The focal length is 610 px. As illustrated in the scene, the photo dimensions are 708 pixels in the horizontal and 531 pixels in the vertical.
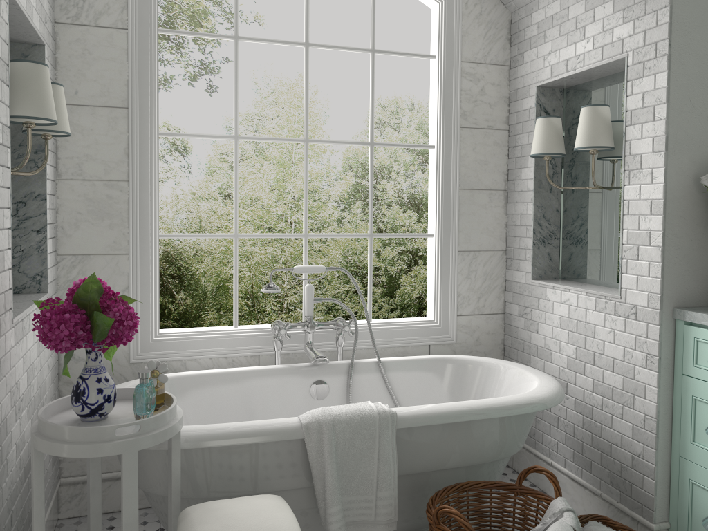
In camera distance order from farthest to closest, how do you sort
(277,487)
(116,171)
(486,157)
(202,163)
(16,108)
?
(202,163)
(486,157)
(116,171)
(277,487)
(16,108)

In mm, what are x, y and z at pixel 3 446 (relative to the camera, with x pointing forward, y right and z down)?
(1933, -1105, 652)

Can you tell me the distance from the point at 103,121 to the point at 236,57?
75 centimetres

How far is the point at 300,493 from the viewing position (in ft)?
7.80

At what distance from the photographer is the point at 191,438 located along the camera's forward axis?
2140 millimetres

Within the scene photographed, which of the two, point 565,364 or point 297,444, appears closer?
point 297,444

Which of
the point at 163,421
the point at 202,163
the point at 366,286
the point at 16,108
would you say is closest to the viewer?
the point at 163,421

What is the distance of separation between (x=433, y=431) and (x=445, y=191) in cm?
156

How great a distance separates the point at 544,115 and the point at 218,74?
5679mm

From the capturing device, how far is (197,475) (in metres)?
2.23

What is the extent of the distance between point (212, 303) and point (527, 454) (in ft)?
18.1

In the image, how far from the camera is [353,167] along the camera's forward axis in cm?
874

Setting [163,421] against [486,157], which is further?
[486,157]

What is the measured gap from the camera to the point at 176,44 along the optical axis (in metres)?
7.94

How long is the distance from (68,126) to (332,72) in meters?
6.39

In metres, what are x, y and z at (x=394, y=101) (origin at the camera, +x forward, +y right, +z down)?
(8.89, 0.59, -2.00)

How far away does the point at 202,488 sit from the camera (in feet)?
7.37

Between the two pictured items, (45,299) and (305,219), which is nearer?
(45,299)

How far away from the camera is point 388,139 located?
8.89 metres

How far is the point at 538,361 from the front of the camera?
3.43 metres

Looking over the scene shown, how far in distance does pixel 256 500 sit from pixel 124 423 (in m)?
0.51

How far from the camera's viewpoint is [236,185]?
10.7 feet

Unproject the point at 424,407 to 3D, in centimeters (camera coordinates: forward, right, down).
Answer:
(245, 28, 67)
